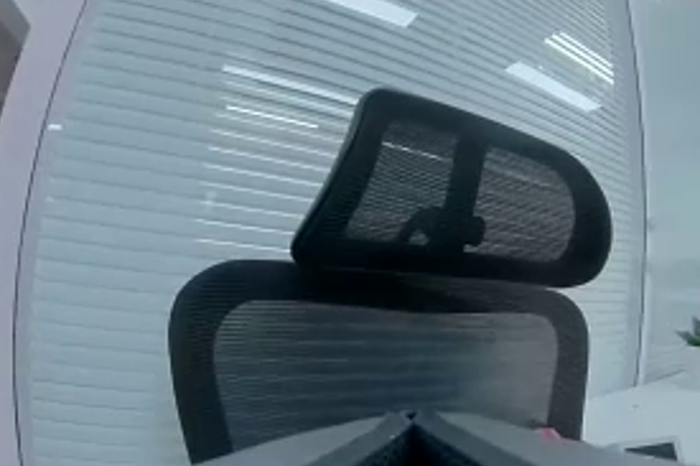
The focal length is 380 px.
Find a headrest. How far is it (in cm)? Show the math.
Location: (431, 187)
Endpoints: (449, 276), (462, 111)
Span in the image = sqrt((462 - 449)^2 + (276 - 111)^2) = 166 px
Actual span ≈ 16.8 cm
Distance from the camera = focal length * actual span / span in the image = 380 * 16.8 / 166 = 38.5 cm
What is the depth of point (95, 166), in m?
0.344
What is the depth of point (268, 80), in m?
0.445
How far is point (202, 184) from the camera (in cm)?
39.8
